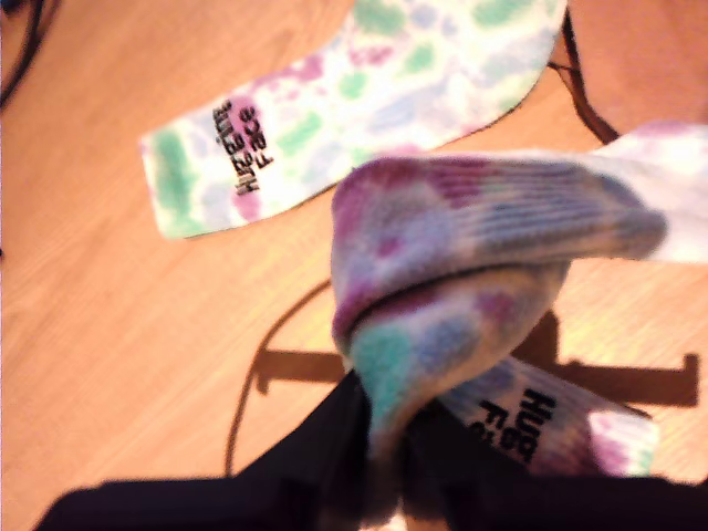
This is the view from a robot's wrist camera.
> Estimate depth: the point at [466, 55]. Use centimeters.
It's about 21.6 cm away.
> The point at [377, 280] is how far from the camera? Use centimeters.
Estimated at 10.2 cm.
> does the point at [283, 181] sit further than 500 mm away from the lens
no
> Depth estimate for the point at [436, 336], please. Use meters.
Looks like 0.095 m.
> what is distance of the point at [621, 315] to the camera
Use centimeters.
Somewhere near 20.5 cm.
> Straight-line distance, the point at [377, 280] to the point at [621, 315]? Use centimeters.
approx 14.6 cm
